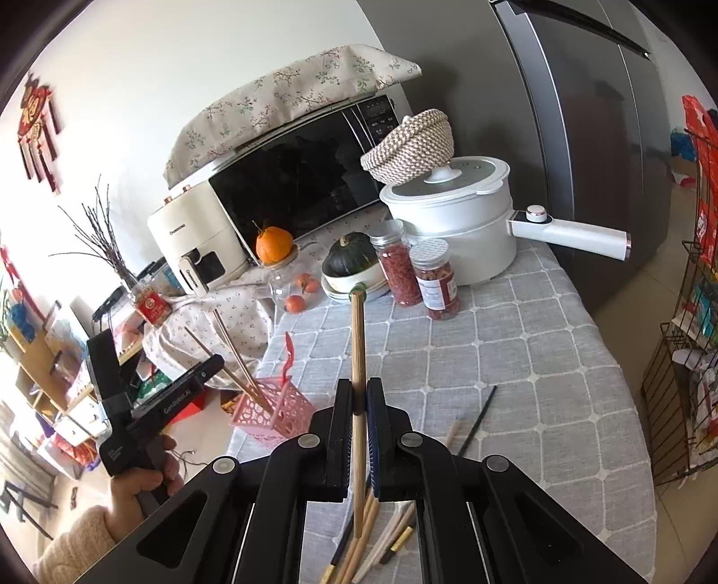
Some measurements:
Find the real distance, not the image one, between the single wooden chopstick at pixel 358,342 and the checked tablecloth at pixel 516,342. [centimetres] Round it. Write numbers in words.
Thirty centimetres.

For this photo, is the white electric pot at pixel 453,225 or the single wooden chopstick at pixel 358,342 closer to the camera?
The single wooden chopstick.

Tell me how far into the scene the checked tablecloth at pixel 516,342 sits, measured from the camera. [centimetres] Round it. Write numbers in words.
Thirty-four centimetres.

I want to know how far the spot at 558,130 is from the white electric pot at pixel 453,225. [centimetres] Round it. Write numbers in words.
Twenty-nine centimetres.

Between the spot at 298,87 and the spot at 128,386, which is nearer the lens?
The spot at 298,87.

